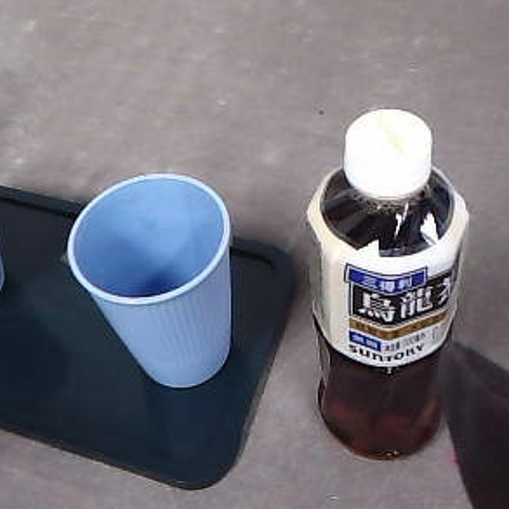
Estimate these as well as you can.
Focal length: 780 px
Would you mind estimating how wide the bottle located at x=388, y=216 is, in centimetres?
About 5.7 centimetres.
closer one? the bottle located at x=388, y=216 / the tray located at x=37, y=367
The bottle.
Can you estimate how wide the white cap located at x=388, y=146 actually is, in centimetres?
About 2.9 centimetres.
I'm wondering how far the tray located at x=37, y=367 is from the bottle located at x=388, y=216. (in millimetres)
About 264 millimetres.
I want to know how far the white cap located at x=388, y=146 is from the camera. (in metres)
About 0.278 metres.
